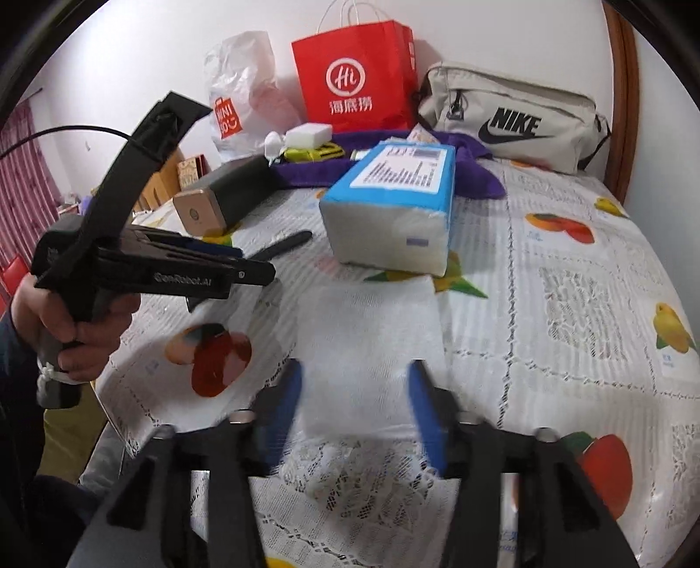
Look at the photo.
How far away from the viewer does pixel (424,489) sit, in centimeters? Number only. 8.8
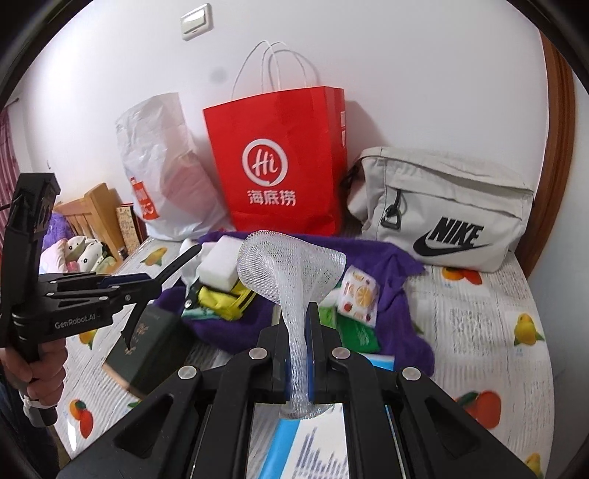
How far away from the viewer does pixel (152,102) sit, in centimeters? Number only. 28.1
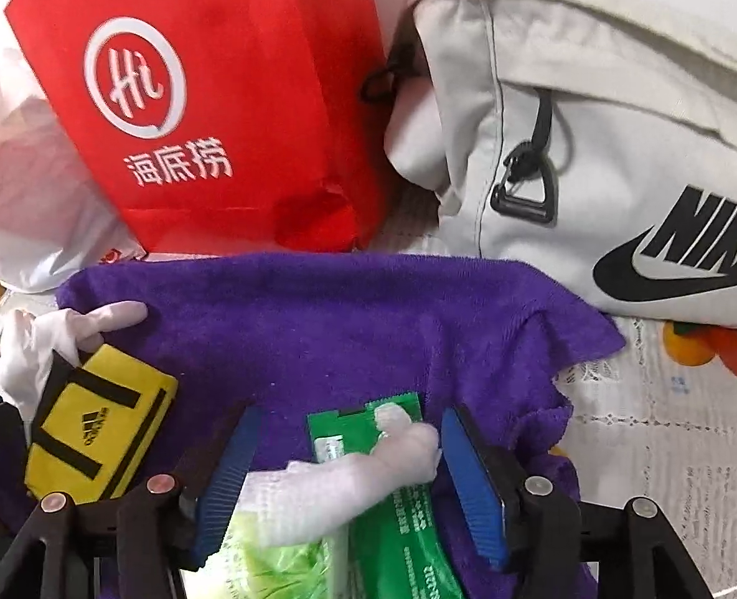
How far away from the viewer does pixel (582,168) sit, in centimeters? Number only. 14.9
